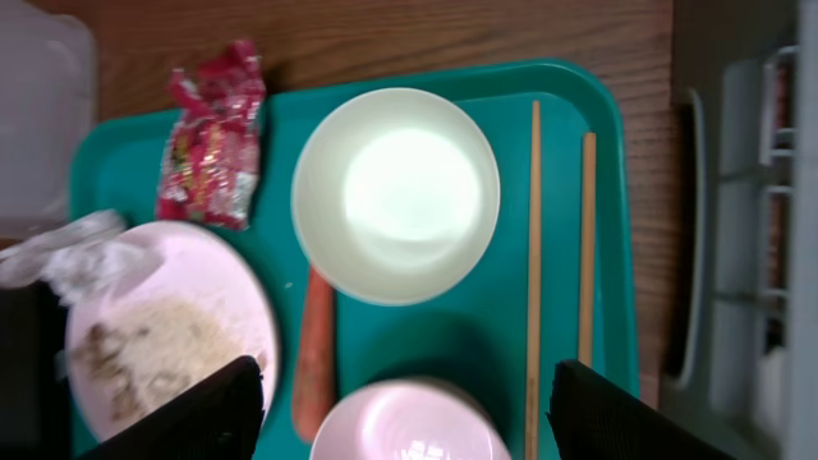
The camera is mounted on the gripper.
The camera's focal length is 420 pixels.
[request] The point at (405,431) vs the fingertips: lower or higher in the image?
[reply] The point at (405,431) is lower in the image.
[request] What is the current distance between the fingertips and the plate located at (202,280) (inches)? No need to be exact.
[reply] The plate located at (202,280) is 10 inches away.
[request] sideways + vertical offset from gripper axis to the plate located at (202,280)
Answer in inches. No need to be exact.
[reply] Move 6 inches left and 4 inches down.
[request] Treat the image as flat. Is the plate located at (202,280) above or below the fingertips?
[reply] The plate located at (202,280) appears above the fingertips in the image.
